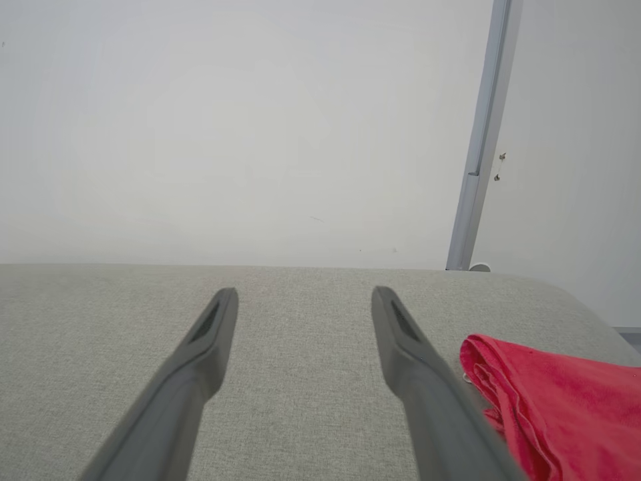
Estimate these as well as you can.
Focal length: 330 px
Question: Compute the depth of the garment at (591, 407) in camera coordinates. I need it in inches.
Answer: About 8.9 inches

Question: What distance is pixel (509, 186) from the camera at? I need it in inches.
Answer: About 24.2 inches

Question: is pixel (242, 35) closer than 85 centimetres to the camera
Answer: Yes

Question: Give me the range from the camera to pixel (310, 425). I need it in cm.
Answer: About 24.7 centimetres

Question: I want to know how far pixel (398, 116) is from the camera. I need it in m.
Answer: About 0.554 metres

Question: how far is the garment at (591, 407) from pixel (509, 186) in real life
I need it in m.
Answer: About 0.469 metres

